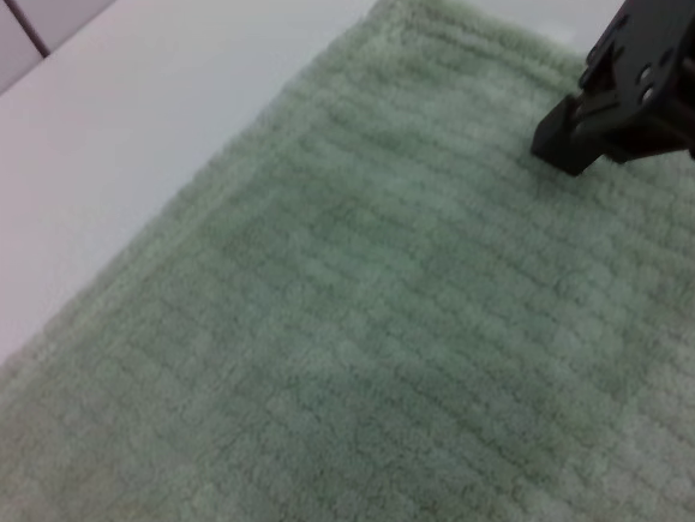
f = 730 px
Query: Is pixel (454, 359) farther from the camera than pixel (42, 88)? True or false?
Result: false
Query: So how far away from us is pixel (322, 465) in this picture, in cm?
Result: 22.1 centimetres
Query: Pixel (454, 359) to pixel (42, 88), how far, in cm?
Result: 21.7 centimetres
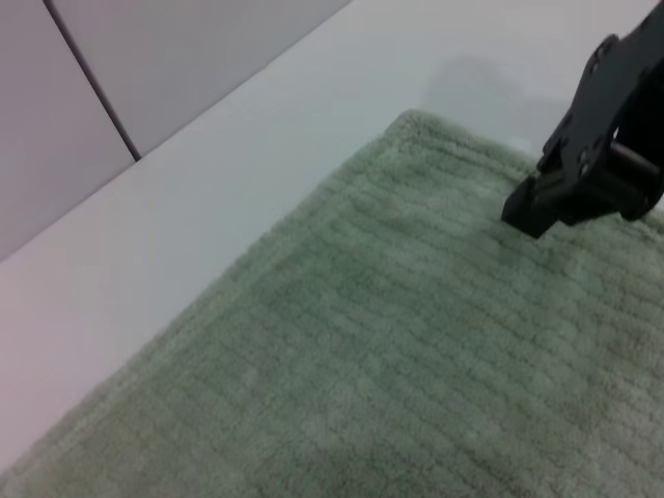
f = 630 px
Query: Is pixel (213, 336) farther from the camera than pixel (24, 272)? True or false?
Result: false
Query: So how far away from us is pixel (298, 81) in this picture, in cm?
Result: 39.3 centimetres
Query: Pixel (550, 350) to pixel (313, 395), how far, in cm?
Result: 9.7 centimetres
